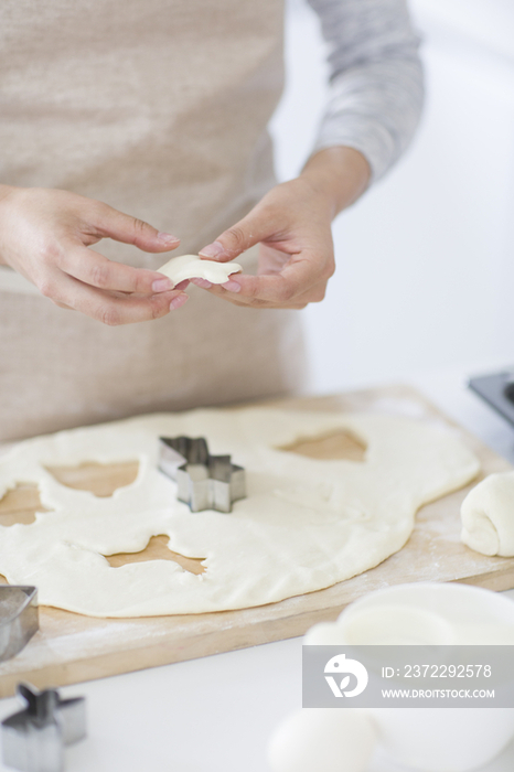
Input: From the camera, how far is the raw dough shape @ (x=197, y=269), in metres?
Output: It's 0.609 metres away.
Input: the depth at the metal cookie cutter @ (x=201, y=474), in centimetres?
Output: Estimated at 67.2 centimetres.
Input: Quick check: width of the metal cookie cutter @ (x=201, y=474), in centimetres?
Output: About 3.6 centimetres.
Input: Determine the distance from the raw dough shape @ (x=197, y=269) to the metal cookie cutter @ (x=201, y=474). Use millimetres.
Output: Roughly 139 millimetres in a straight line.
